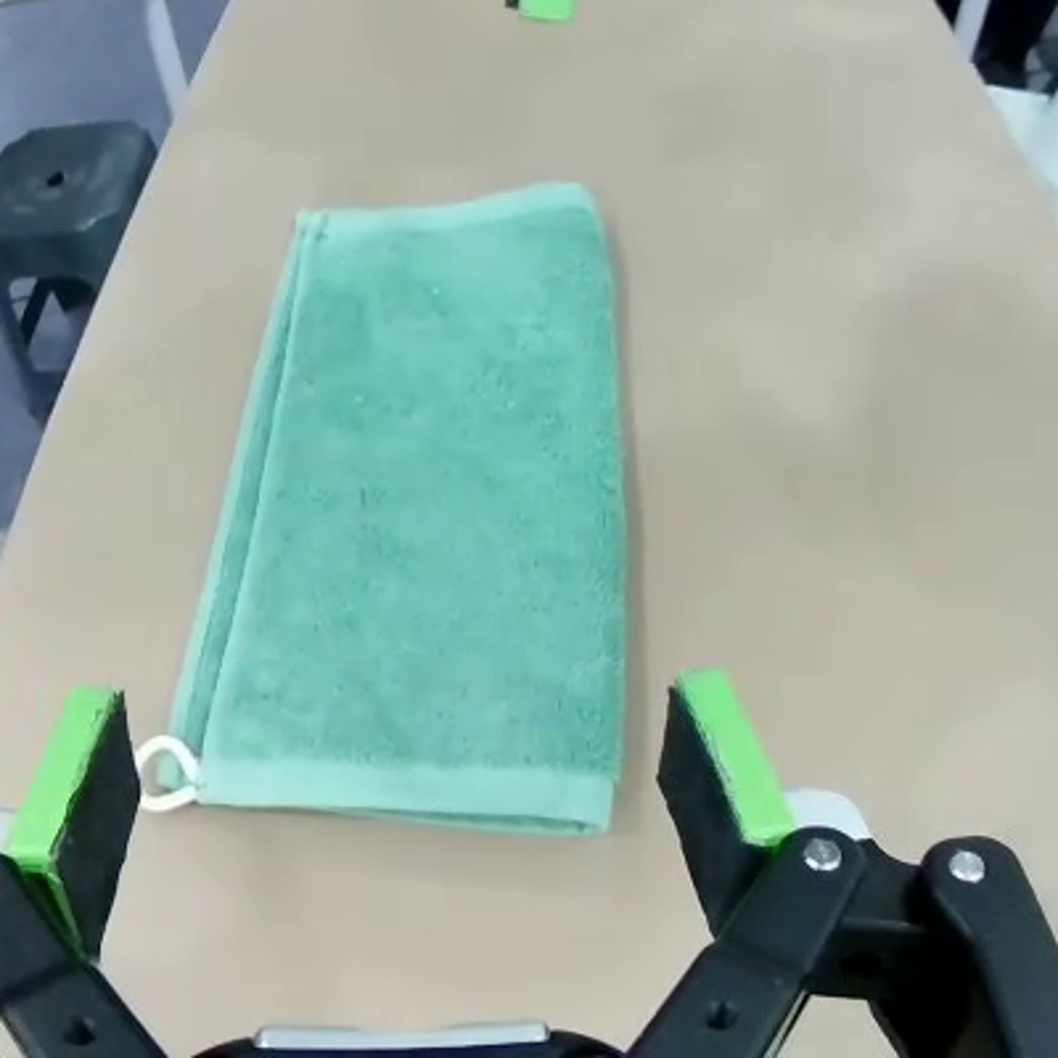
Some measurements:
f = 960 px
If the camera had to face the small white tag at (165,776) squarely, which way would it rotate, right or left? Return JSON. Answer: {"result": "left"}
The small white tag at (165,776) would linger in the frame longest under a pan in which direction, right or left? Return JSON. Answer: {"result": "left"}
